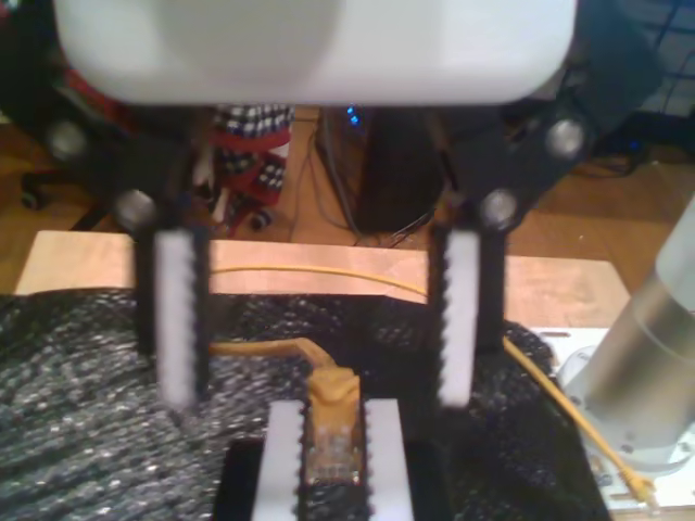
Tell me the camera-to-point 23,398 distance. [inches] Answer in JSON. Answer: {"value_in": 16.8}
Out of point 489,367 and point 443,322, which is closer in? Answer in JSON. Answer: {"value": "point 443,322"}
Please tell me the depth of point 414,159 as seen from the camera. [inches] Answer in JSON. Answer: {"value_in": 67.5}
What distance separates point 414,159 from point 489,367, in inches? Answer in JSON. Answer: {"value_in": 49.0}
